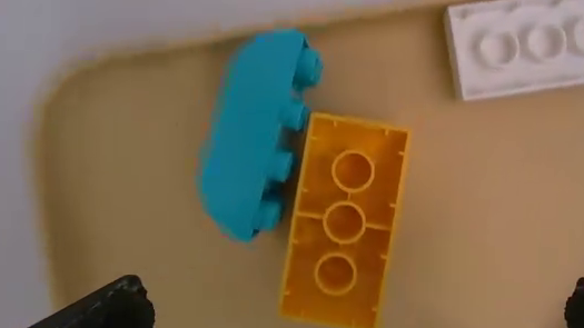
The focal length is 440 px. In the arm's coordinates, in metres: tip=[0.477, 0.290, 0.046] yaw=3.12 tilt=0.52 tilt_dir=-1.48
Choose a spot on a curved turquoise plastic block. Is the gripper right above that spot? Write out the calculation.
Curved turquoise plastic block: at (247, 159)
Spot straight below the gripper: (364, 260)
Gap right in the image ≈ -0.034 m
Gap up in the image ≈ 0.032 m
Image right, in the arm's axes = (cos(yaw), sin(yaw)) = (cos(3.12), sin(3.12)) = (-1.000, 0.022)
Image up, in the arm's axes = (-sin(yaw), cos(yaw)) = (-0.022, -1.000)
Move = gap right · image right + gap up · image up = -0.034 · (-1.000, 0.022) + 0.032 · (-0.022, -1.000) = (0.033, -0.033) m
Target = tip + move = (0.477, 0.290) + (0.033, -0.033) = (0.510, 0.257) m
Length of the move = √(0.033² + (-0.033)²) = 0.047 m
Lined up (within 0.02 m)? 0.047 ≥ 0.02, so no
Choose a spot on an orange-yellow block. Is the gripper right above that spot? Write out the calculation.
Orange-yellow block: at (353, 167)
Spot straight below the gripper: (364, 260)
Gap right in the image ≈ -0.004 m
Gap up in the image ≈ 0.030 m
Image right, in the arm's axes = (cos(yaw), sin(yaw)) = (cos(3.12), sin(3.12)) = (-1.000, 0.022)
Image up, in the arm's axes = (-sin(yaw), cos(yaw)) = (-0.022, -1.000)
Move = gap right · image right + gap up · image up = -0.004 · (-1.000, 0.022) + 0.030 · (-0.022, -1.000) = (0.003, -0.030) m
Target = tip + move = (0.477, 0.290) + (0.003, -0.030) = (0.480, 0.260) m
Length of the move = √(0.003² + (-0.030)²) = 0.030 m
Lined up (within 0.02 m)? 0.030 ≥ 0.02, so no
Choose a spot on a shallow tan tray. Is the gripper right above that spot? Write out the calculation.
Shallow tan tray: at (546, 189)
Spot straight below the gripper: (364, 260)
Gap right in the image ≈ 0.067 m
Gap up in the image ≈ 0.021 m
Image right, in the arm's axes = (cos(yaw), sin(yaw)) = (cos(3.12), sin(3.12)) = (-1.000, 0.022)
Image up, in the arm's axes = (-sin(yaw), cos(yaw)) = (-0.022, -1.000)
Move = gap right · image right + gap up · image up = 0.067 · (-1.000, 0.022) + 0.021 · (-0.022, -1.000) = (-0.067, -0.020) m
Target = tip + move = (0.477, 0.290) + (-0.067, -0.020) = (0.410, 0.270) m
Length of the move = √((-0.067)² + (-0.020)²) = 0.070 m
Lined up (within 0.02 m)? 0.070 ≥ 0.02, so no
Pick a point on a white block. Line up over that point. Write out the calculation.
White block: at (565, 37)
Spot straight below the gripper: (364, 260)
Gap right in the image ≈ 0.068 m
Gap up in the image ≈ 0.073 m
Image right, in the arm's axes = (cos(yaw), sin(yaw)) = (cos(3.12), sin(3.12)) = (-1.000, 0.022)
Image up, in the arm's axes = (-sin(yaw), cos(yaw)) = (-0.022, -1.000)
Move = gap right · image right + gap up · image up = 0.068 · (-1.000, 0.022) + 0.073 · (-0.022, -1.000) = (-0.070, -0.072) m
Target = tip + move = (0.477, 0.290) + (-0.070, -0.072) = (0.407, 0.218) m
Length of the move = √((-0.070)² + (-0.072)²) = 0.100 m
Lined up before moving (within 0.02 m)? 0.100 ≥ 0.02, so no
